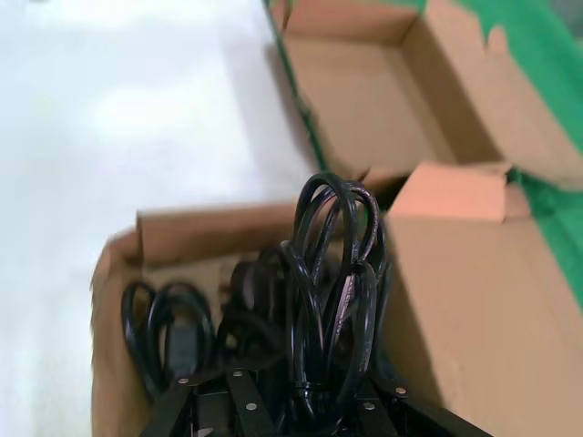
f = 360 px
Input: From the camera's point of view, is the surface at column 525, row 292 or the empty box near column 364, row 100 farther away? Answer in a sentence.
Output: The empty box near column 364, row 100, it's more distant.
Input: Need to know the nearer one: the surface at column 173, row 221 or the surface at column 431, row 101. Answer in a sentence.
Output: The surface at column 173, row 221 is in front.
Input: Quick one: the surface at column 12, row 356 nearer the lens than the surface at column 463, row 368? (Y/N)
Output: Y
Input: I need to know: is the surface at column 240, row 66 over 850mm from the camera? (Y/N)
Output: N
